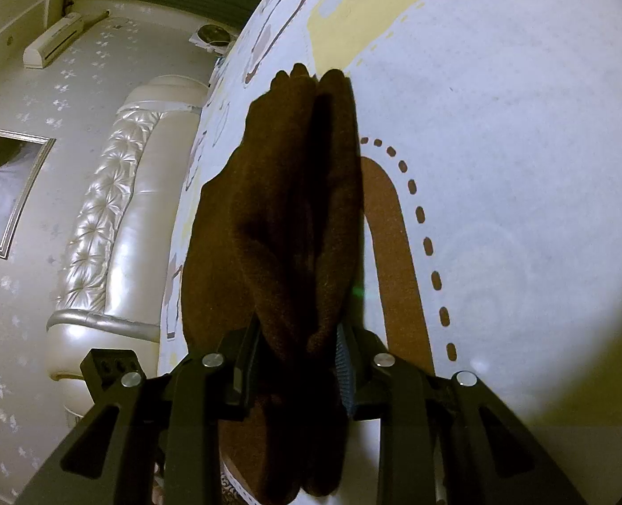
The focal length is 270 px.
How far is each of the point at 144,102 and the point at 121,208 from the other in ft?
2.46

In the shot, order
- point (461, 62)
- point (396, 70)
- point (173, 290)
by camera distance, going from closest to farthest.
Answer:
point (461, 62)
point (396, 70)
point (173, 290)

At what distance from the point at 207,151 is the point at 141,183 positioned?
667 millimetres

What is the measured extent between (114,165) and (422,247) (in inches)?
60.35

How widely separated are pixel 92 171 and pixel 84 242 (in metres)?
0.58

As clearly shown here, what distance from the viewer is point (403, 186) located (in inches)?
3.73

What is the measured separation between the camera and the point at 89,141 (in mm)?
1215

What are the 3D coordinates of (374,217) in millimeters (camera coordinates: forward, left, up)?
(105, -25, 14)

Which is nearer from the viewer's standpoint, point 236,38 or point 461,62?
point 461,62

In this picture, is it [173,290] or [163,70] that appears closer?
[173,290]

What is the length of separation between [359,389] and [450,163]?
74 mm

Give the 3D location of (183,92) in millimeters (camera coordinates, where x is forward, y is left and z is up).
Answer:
(1352, 791, 992)

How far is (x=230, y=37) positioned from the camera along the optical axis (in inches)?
74.21

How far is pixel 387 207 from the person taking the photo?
10.0cm

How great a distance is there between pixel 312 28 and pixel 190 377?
12.00 inches

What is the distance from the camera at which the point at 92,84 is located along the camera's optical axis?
4.265ft

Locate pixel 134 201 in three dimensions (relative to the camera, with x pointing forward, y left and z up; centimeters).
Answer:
(106.7, 82.3, 23.2)

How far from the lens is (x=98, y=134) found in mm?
1258

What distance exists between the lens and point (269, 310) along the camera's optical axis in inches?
3.82

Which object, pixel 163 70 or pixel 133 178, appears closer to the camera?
pixel 133 178

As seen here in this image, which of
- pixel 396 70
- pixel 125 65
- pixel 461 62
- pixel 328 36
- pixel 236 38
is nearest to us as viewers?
pixel 461 62

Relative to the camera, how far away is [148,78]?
60.99 inches

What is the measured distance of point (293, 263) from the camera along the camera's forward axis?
11.0 cm
